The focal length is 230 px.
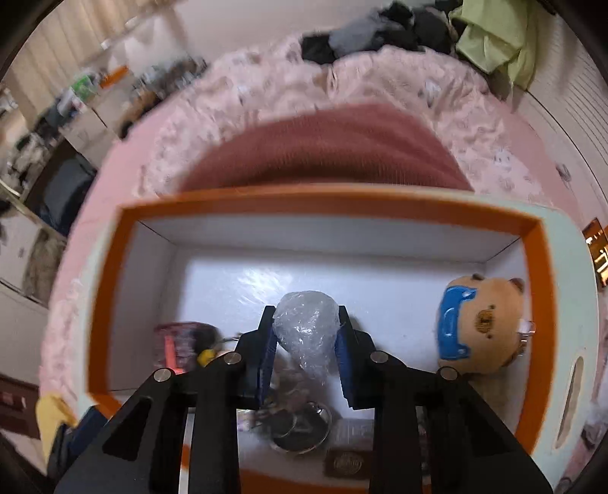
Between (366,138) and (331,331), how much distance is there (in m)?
0.168

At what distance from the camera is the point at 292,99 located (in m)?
0.406

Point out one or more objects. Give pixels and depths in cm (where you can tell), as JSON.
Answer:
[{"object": "metal ring", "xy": [300, 429]}, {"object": "bear plush", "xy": [483, 327]}, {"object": "dark red pouch", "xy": [182, 338], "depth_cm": 11.5}, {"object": "clear plastic wad", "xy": [306, 331]}]

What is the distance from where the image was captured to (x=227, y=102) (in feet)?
1.516

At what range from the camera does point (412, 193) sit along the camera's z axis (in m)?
0.084

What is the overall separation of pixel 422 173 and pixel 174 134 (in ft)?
2.278

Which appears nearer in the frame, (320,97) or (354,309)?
(354,309)

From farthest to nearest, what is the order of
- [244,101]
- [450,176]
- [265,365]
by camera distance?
[244,101], [450,176], [265,365]

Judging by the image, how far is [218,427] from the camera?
4.6 cm

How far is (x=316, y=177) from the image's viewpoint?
0.606 feet

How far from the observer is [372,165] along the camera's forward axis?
0.176 metres

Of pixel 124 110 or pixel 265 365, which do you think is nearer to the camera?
pixel 265 365

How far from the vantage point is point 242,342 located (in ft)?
0.290

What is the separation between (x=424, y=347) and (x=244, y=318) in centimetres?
11.4

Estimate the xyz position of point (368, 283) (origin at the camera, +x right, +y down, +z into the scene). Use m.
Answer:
(0.042, 0.018, 0.142)

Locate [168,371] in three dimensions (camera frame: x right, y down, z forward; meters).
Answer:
(-0.047, 0.042, 0.066)

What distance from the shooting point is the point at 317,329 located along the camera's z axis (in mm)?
99

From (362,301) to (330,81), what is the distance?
479 mm
